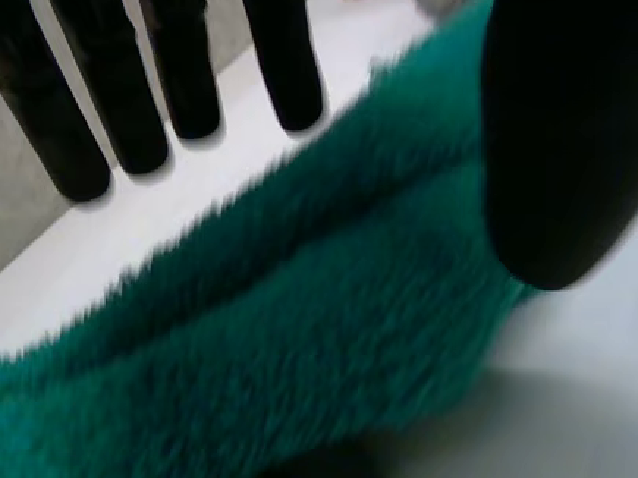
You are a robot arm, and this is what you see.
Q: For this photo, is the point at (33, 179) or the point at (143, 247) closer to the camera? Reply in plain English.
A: Between the point at (143, 247) and the point at (33, 179), the nearer to the camera turns out to be the point at (143, 247).
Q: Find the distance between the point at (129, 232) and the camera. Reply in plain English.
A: From the viewpoint of this photo, the point at (129, 232) is 43.6cm away.
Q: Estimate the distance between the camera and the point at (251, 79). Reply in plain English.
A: The z-distance from the camera to the point at (251, 79) is 60.9cm.
